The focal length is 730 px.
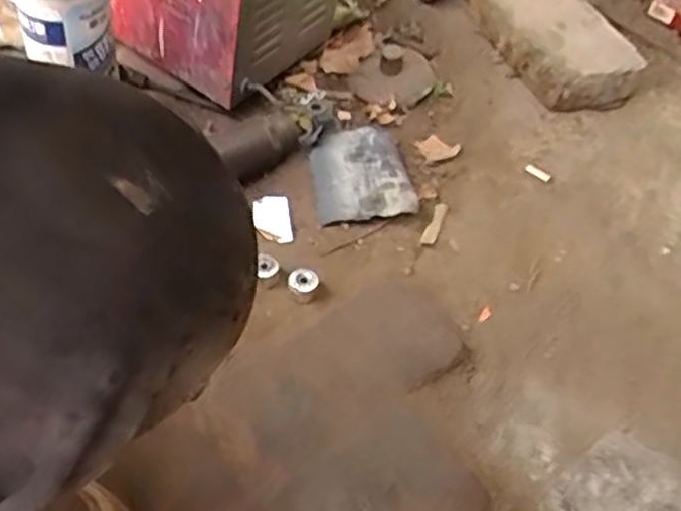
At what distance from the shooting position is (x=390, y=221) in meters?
0.840

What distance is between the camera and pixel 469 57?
41.01 inches

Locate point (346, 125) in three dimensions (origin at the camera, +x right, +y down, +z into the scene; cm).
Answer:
(0.6, -16.4, 94.0)

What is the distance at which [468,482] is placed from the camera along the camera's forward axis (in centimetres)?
64.0

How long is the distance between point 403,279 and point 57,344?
0.583m

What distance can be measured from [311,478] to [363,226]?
31.1 cm

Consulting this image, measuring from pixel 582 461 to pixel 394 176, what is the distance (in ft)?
1.196

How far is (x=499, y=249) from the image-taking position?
833 millimetres

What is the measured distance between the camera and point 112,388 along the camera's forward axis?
249 mm

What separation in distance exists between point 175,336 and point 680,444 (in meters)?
0.576

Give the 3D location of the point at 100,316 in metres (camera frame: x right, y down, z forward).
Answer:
(-0.080, 0.020, 0.238)

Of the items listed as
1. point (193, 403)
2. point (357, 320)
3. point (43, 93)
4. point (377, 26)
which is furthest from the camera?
point (377, 26)

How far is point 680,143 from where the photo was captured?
2.964 feet

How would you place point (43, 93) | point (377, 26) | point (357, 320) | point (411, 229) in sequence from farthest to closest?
1. point (377, 26)
2. point (411, 229)
3. point (357, 320)
4. point (43, 93)

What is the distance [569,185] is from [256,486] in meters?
0.494

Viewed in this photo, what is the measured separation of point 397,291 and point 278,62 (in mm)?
378

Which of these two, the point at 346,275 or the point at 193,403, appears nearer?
the point at 193,403

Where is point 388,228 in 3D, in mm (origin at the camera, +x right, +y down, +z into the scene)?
(53, -30, 838)

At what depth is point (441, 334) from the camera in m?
0.741

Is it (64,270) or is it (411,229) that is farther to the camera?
(411,229)

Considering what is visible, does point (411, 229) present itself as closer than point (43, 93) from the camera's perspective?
No

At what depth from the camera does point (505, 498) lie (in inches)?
25.02

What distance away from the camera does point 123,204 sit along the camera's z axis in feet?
0.786
